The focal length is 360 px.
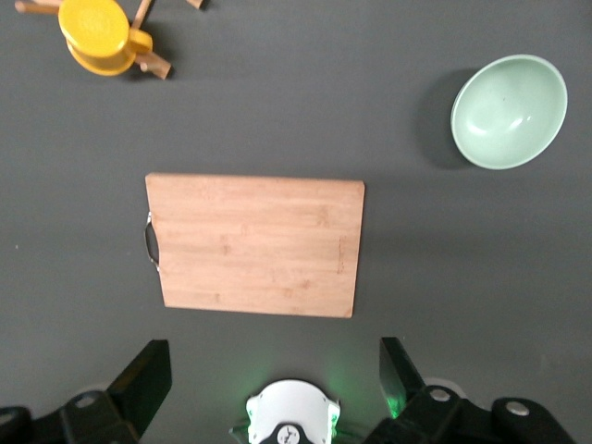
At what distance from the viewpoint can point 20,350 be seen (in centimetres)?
70.7

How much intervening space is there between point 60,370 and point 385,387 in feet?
2.65

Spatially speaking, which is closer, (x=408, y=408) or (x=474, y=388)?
(x=408, y=408)

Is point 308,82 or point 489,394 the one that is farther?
point 489,394

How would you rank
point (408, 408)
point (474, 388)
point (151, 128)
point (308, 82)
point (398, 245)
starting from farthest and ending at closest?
point (474, 388) > point (398, 245) > point (151, 128) > point (308, 82) > point (408, 408)

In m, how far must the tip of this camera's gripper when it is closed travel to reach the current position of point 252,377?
0.58

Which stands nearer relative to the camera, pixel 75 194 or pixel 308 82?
pixel 308 82

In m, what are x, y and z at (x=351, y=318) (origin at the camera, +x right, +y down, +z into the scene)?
(0.093, 0.162, 0.626)

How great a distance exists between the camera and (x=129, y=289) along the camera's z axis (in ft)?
2.08

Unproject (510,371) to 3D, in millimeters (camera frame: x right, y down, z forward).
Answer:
(385, 265, 647)

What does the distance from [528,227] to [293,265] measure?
367 mm

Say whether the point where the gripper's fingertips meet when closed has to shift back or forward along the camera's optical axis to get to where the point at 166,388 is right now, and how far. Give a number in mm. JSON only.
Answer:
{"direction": "back", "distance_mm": 18}

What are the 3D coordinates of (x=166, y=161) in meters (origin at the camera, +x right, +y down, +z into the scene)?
(-0.201, -0.098, 0.541)

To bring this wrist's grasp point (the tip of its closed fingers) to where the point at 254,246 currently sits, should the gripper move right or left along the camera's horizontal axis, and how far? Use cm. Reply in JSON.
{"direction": "left", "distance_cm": 6.0}

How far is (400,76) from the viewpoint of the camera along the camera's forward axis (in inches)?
18.77

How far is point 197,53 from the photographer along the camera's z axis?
1.580 ft

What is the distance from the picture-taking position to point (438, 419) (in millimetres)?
94

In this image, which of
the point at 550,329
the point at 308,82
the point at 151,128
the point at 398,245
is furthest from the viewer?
the point at 550,329

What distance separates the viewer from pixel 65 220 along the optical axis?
0.59m

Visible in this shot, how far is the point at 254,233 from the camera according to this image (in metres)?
0.57

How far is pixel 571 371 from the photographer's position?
63.8 cm

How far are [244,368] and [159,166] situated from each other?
1.330 feet

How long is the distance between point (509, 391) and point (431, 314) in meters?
0.23

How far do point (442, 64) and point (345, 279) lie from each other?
0.34 metres

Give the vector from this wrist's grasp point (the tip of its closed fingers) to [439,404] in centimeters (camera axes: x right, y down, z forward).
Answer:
(5.0, -1.2, -6.4)

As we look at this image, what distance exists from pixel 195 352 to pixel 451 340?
0.47m

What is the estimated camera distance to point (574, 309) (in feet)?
1.94
